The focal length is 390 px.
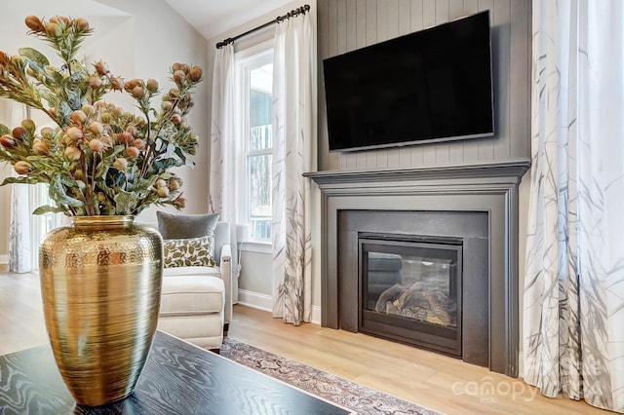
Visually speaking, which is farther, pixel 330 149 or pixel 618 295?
pixel 330 149

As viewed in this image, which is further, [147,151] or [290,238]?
[290,238]

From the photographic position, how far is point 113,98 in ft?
14.2

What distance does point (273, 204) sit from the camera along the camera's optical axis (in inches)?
141

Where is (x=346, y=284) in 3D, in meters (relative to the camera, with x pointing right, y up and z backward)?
(0.28, -0.62, -3.17)

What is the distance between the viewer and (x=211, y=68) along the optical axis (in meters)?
4.38

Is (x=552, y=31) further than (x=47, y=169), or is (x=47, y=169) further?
(x=552, y=31)

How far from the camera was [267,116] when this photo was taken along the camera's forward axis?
3980 millimetres

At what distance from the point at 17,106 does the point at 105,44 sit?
328 centimetres

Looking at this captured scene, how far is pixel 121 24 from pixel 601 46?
4.12 m

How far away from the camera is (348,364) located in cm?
247

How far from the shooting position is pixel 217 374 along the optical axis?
1.09 m

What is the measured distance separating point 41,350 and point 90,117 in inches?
33.4

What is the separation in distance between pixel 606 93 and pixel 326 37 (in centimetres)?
210

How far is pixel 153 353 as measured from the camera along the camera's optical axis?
4.06ft

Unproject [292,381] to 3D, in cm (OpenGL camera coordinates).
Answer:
(-11, -98, -222)

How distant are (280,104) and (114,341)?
117 inches

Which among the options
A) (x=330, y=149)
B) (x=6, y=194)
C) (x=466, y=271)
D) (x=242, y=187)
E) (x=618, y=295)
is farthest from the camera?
(x=6, y=194)

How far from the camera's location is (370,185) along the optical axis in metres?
2.98

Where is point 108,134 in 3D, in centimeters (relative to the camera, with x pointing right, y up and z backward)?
(-49, 17, -94)

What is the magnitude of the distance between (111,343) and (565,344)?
222 cm

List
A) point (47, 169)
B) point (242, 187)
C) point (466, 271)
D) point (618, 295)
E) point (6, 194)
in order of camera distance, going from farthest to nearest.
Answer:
1. point (6, 194)
2. point (242, 187)
3. point (466, 271)
4. point (618, 295)
5. point (47, 169)

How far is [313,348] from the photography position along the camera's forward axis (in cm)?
277
